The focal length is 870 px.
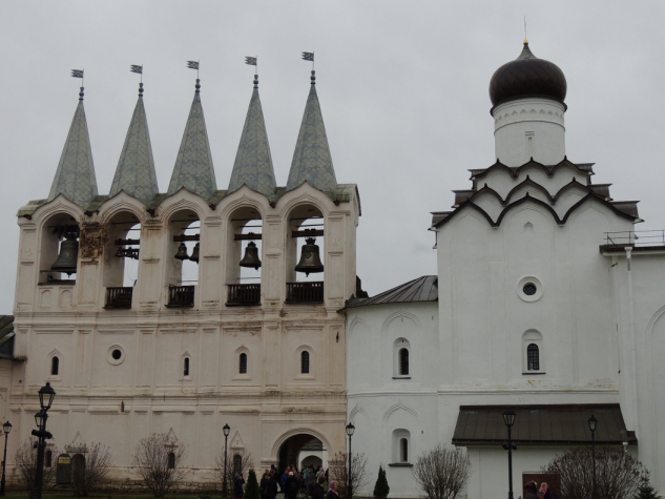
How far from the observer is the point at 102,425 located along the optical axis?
36.9 metres

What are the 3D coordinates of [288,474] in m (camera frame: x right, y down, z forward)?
(-1.42, 7.24, 27.78)

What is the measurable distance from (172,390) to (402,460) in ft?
34.5

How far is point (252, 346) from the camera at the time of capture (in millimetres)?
36312

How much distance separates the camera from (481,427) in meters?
29.4

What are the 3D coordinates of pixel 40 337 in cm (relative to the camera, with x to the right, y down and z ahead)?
(-1289, 390, 3832)

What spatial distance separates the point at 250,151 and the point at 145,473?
14.5 metres

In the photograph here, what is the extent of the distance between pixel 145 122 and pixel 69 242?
6.75m

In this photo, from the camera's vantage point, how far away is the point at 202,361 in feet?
120

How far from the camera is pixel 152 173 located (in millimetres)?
40495

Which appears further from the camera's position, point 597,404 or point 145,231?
point 145,231

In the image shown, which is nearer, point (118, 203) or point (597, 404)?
point (597, 404)

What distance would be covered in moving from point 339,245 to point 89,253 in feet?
36.9

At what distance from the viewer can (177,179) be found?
38819 mm

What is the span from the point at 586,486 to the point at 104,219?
83.0ft

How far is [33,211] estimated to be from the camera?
39361 mm

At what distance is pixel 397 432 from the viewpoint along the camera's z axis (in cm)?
3264

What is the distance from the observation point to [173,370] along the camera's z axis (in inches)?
1452

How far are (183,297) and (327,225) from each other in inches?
278

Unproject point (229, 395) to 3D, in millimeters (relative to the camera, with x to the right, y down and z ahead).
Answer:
(-4293, 6089, 36083)
